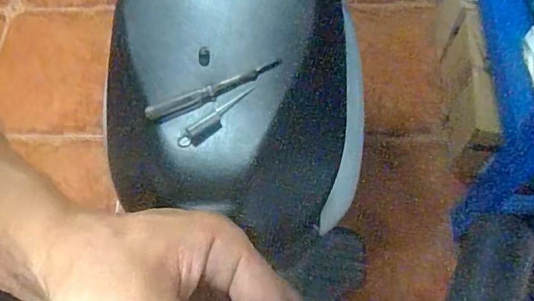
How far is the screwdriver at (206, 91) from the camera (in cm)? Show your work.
Opposite edges: (144, 112), (280, 63)
True size parallel to the image plane ≈ 17.2 cm
Size in pixels = √((280 - 144)² + (112 - 63)²) = 145 px
Focal length ≈ 480 px
Depth = focal length × true size / size in pixels = 480 × 17.2 / 145 = 56.9 cm
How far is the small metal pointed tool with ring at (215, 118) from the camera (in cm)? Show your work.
Opposite edges: (177, 145), (255, 88)
True size parallel to the image plane ≈ 11.1 cm
Size in pixels = √((255 - 177)² + (145 - 88)²) = 97 px
Depth = focal length × true size / size in pixels = 480 × 11.1 / 97 = 54.9 cm
